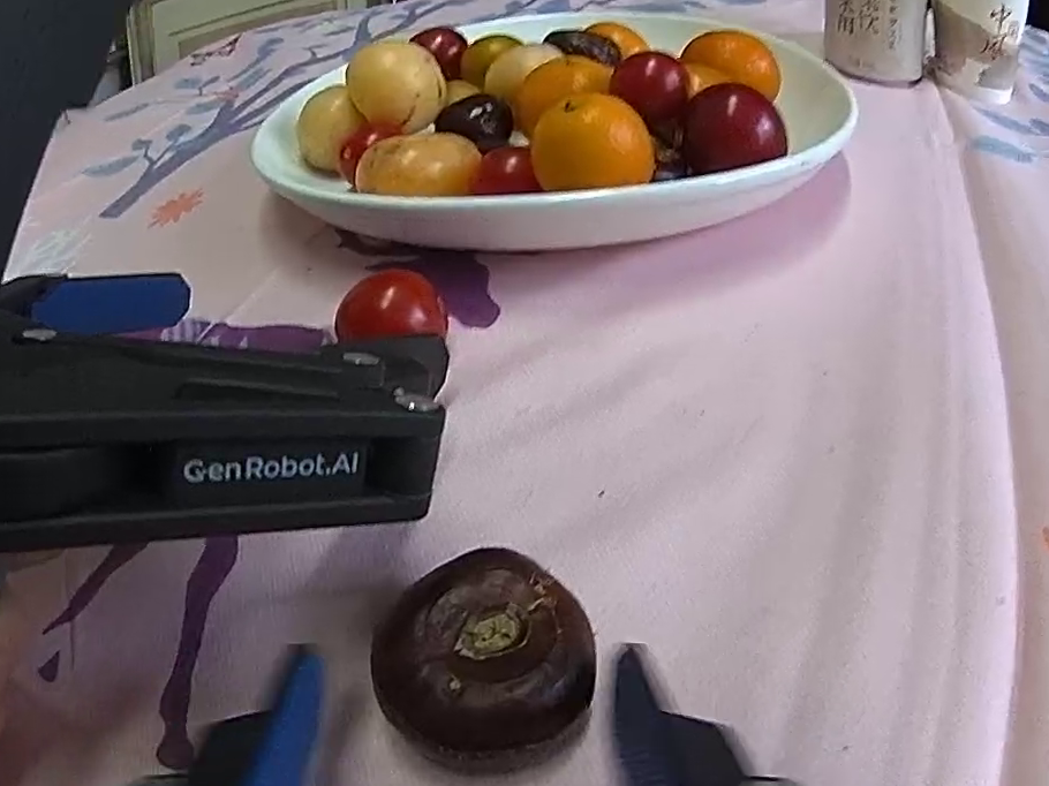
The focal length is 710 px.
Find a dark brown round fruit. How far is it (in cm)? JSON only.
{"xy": [570, 42], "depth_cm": 27.2}
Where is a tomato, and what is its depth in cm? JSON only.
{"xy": [397, 301], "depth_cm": 18.6}
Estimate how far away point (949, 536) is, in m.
0.134
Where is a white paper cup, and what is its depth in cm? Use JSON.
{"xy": [980, 5], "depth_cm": 25.2}
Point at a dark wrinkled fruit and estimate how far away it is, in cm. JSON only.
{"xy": [480, 660], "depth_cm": 12.1}
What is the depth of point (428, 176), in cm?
21.8
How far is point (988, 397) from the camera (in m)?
0.157
